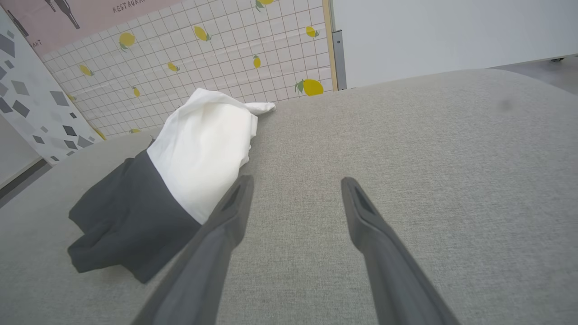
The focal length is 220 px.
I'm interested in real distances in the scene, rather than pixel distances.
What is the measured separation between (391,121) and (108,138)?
53.42 inches

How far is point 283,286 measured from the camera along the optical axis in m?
0.175

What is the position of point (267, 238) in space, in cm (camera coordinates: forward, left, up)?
(20.8, 2.1, -7.2)

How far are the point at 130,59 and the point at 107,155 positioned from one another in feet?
2.234

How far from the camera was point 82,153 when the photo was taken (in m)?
0.509

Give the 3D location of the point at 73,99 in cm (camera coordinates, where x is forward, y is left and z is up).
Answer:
(103.0, 104.2, 29.7)

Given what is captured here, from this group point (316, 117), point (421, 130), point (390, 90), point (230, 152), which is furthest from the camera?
point (390, 90)

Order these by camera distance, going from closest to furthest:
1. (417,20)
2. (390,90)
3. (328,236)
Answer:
(328,236), (390,90), (417,20)

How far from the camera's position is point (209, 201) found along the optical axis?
0.227m

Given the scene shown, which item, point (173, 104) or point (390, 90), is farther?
point (173, 104)

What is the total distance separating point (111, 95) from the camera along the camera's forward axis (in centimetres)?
100.6

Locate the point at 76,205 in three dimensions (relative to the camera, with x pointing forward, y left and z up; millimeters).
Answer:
(250, 248, -51)

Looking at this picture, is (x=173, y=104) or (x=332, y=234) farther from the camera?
(x=173, y=104)

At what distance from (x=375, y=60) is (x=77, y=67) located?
1.324 meters

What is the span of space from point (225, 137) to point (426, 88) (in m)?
0.344

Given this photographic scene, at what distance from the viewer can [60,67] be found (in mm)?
936

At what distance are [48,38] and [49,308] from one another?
1.202 meters

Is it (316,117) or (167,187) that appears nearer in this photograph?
(167,187)

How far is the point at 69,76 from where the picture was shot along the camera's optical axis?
96.1 cm

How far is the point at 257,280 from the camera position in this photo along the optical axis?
18.3 cm

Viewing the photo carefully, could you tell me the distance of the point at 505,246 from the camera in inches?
6.42

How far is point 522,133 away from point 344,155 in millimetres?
203

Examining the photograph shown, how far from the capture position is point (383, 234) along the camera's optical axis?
74mm
